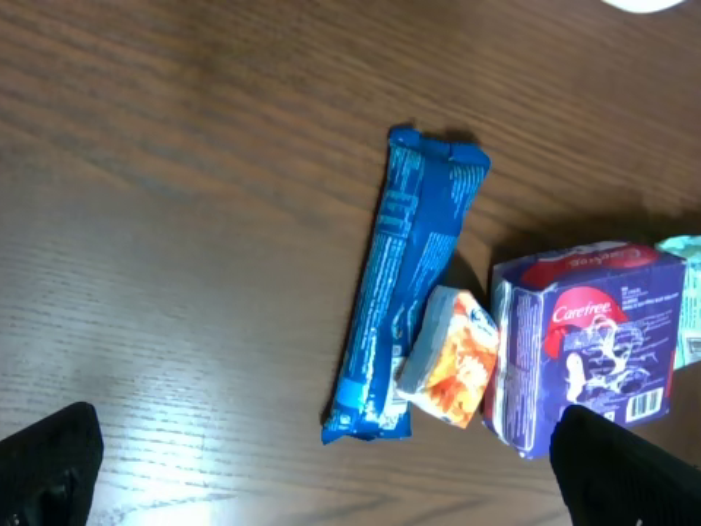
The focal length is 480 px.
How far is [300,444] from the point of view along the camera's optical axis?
0.311 m

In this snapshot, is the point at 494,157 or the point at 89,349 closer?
the point at 89,349

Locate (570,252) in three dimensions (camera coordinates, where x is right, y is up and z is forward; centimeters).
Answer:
(14.5, 0.7, 32.2)

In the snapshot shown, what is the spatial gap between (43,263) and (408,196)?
199mm

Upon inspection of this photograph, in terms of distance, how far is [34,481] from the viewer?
76 mm

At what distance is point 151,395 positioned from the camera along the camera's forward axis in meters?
0.271

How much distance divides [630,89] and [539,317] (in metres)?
0.178

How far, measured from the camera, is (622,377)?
12.22 inches

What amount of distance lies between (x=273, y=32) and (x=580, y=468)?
0.241 m

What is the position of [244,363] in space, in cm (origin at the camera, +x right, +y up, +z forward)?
(-6.5, -6.1, 28.6)

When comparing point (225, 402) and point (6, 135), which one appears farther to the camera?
point (225, 402)

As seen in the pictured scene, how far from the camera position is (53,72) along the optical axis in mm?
220

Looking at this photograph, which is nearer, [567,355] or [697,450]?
[567,355]

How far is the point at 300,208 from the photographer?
275mm

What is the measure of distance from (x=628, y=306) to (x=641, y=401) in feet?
0.243

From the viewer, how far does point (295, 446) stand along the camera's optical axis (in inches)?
12.22

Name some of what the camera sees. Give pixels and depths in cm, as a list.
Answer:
- orange packet (451, 361): 27.8 cm
- purple pack (592, 344): 29.5 cm
- blue bar (402, 292): 28.3 cm

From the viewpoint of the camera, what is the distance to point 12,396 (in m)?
0.246
